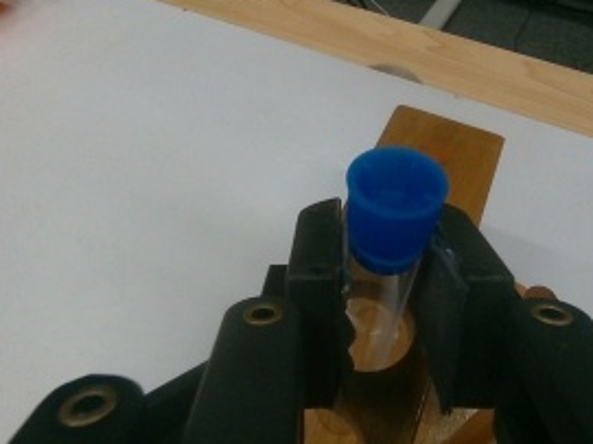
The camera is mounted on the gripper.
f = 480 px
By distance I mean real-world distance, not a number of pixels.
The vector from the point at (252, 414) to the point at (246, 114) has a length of 23.7 cm.
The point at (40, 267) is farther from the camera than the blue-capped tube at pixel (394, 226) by 14.3 cm.
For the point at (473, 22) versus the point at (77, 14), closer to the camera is the point at (77, 14).
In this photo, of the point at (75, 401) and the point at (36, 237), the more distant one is the point at (36, 237).
